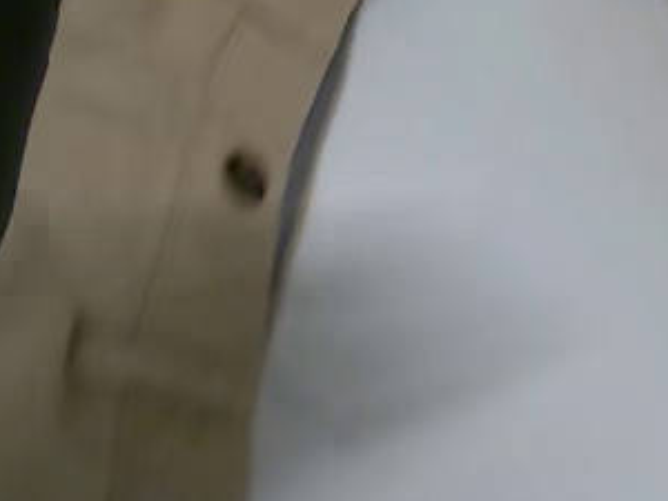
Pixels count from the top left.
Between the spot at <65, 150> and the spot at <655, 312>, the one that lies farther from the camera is the spot at <655, 312>.
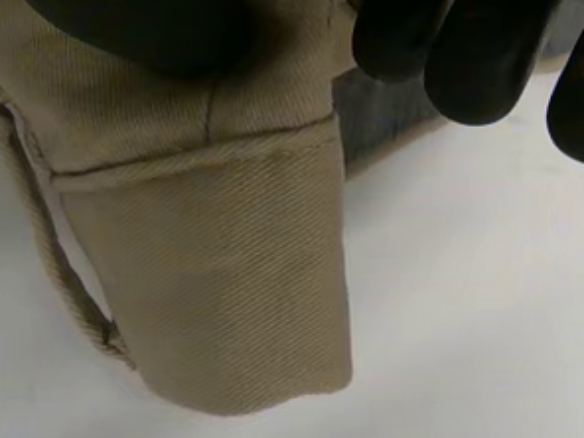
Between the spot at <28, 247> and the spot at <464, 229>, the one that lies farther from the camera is the spot at <464, 229>.
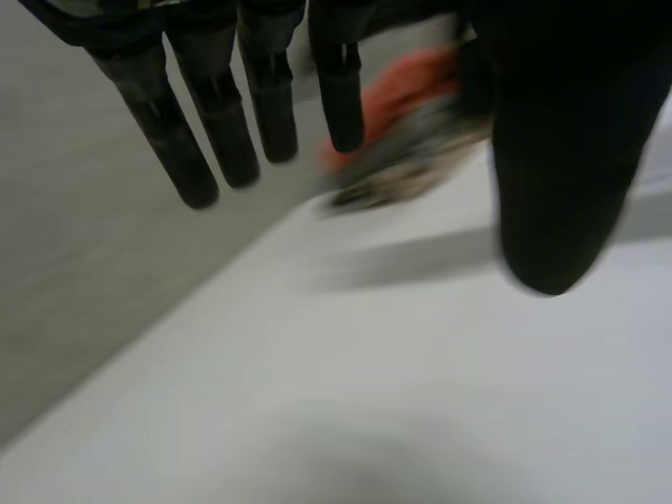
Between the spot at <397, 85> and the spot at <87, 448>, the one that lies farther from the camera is the spot at <397, 85>.
